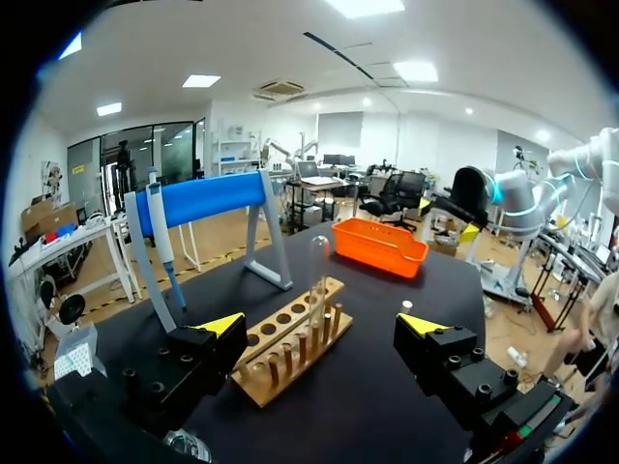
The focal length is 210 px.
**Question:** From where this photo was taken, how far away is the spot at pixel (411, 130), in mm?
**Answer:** 4223

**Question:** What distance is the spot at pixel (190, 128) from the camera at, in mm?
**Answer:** 4212

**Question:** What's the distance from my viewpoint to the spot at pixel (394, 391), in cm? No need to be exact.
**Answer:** 24

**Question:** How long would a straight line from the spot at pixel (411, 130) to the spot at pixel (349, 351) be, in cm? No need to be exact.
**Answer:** 539

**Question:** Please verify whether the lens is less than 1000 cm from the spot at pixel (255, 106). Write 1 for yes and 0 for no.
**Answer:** 1

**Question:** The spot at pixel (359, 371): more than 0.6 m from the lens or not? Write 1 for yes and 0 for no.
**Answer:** 0

